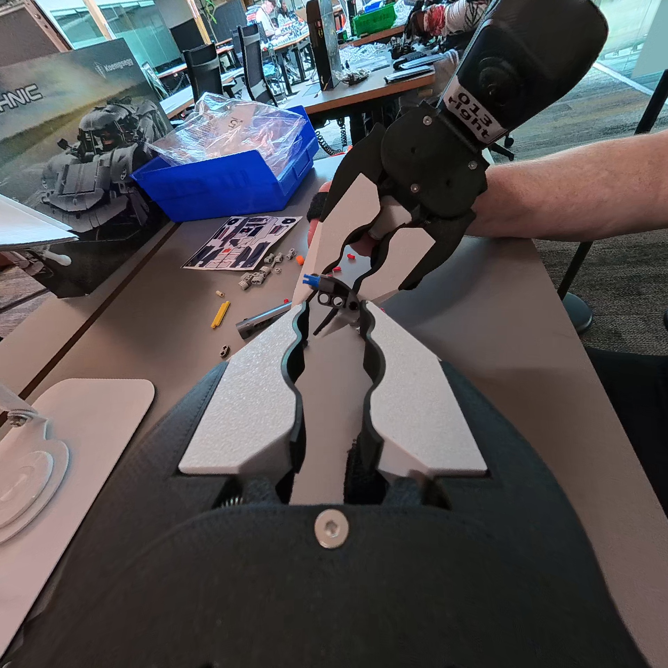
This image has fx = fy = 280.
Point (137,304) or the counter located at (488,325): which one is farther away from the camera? point (137,304)
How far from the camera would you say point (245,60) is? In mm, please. roughly 2419 millimeters
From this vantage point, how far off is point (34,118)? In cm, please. roughly 40 centimeters
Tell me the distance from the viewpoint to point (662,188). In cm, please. roughly 25 centimeters
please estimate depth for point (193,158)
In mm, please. roughly 511 millimeters
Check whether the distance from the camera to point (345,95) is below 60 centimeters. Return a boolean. false
